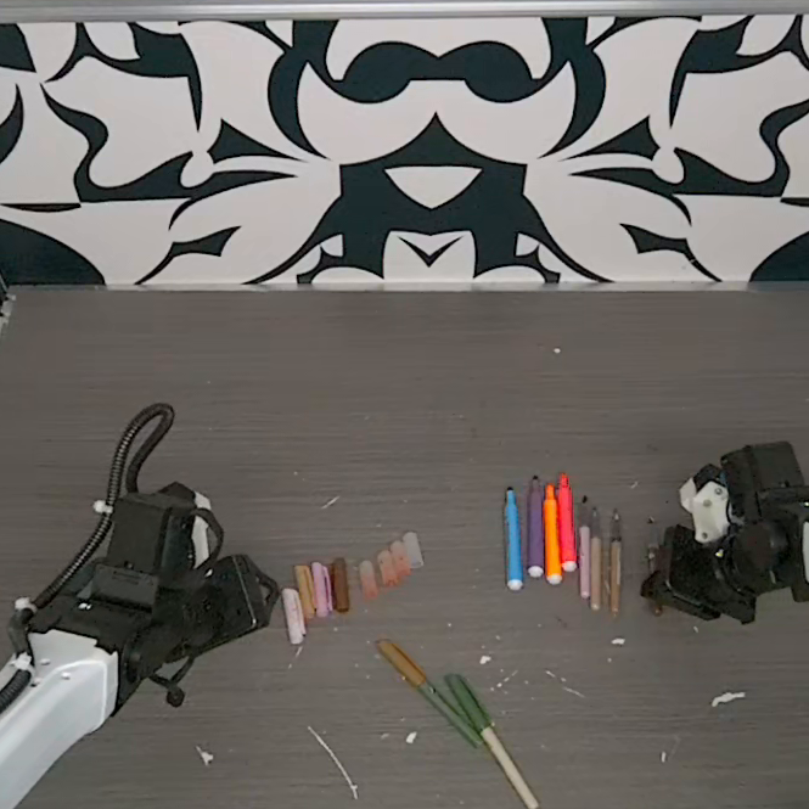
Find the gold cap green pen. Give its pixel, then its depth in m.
(392, 655), 0.907 m
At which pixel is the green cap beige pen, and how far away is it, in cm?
(465, 697), 87.8 cm
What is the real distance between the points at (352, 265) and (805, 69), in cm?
59.0
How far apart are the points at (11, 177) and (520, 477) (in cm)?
72.1
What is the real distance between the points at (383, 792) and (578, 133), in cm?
75.9
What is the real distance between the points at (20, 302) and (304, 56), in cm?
52.3
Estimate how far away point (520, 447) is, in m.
1.079
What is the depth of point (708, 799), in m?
0.824
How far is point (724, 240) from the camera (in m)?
1.217
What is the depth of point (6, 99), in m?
1.055
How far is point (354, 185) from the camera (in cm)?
115.1
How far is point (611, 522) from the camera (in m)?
1.007
